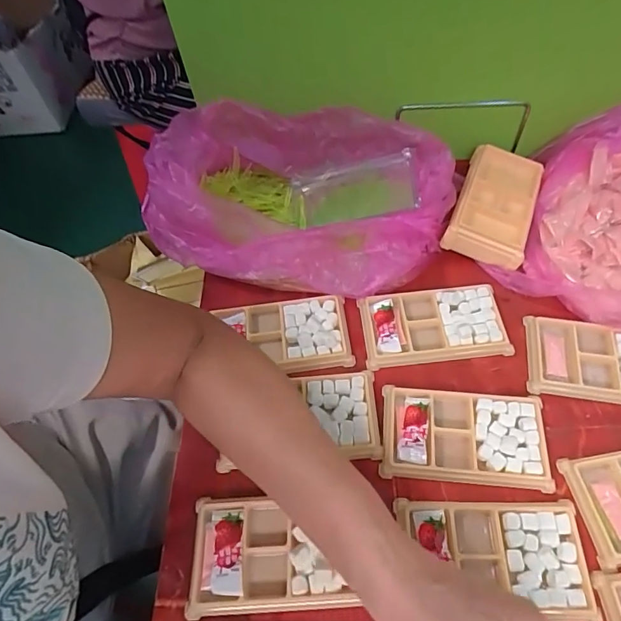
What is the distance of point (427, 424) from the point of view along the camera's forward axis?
371 mm

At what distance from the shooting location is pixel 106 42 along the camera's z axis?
98.8 cm

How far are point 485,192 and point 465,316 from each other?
0.152 metres

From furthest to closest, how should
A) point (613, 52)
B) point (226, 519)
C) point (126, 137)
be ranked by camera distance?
point (126, 137) > point (613, 52) > point (226, 519)

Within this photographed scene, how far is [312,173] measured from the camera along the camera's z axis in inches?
20.74

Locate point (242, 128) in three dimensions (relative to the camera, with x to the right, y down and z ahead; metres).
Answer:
(-0.076, -0.206, 0.512)

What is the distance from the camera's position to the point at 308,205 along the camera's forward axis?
534 millimetres

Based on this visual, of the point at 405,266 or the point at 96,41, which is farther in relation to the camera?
the point at 96,41

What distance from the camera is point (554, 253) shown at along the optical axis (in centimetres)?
45.7

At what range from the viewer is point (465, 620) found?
0.219 metres

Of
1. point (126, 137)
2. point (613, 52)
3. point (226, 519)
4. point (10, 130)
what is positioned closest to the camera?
point (226, 519)

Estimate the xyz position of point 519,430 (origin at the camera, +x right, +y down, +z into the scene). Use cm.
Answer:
(17.6, 10.1, 36.8)

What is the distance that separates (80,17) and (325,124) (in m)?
0.840

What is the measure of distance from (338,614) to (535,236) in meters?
0.402

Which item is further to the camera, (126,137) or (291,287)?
(126,137)

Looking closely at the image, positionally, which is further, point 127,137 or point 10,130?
point 10,130

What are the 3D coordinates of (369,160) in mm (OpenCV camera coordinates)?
(67, -171, 507)

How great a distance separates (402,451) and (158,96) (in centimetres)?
100.8

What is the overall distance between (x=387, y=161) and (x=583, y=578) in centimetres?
41.9

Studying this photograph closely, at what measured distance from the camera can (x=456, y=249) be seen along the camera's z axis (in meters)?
0.473

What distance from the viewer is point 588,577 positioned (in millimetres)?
314

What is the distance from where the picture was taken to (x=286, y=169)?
0.536 m

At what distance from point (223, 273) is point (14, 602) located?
30.9cm
